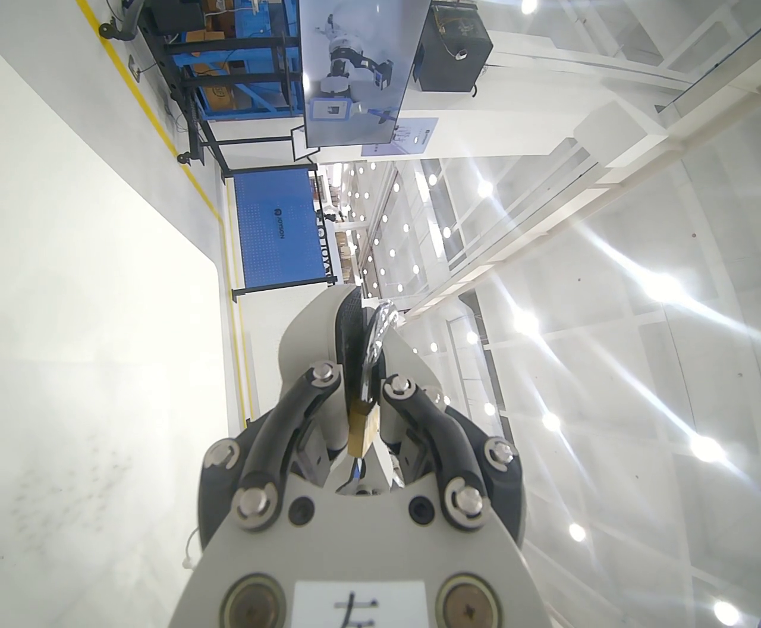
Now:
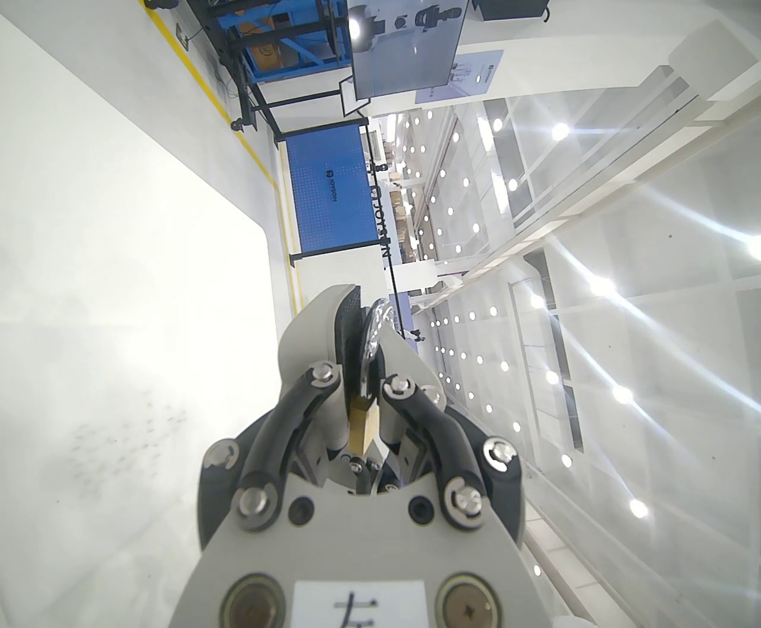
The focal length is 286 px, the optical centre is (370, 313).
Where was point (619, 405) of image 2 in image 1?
[549, 433]
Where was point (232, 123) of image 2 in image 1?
[178, 156]
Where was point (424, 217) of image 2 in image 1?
[368, 258]
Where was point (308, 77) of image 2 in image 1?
[260, 121]
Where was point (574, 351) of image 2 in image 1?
[507, 383]
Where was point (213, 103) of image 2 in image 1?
[160, 135]
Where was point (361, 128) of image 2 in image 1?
[310, 173]
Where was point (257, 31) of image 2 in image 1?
[211, 73]
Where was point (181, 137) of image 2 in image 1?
[123, 165]
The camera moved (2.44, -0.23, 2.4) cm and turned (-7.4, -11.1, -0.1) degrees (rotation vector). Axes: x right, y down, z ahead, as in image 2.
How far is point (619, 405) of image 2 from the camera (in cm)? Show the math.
Same point in image 1: (549, 433)
Lens distortion: too large to triangulate
Depth ≈ 543.3 cm
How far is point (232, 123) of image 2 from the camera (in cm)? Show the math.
Same point in image 1: (178, 156)
Lens distortion: too large to triangulate
Depth ≈ 212.4 cm
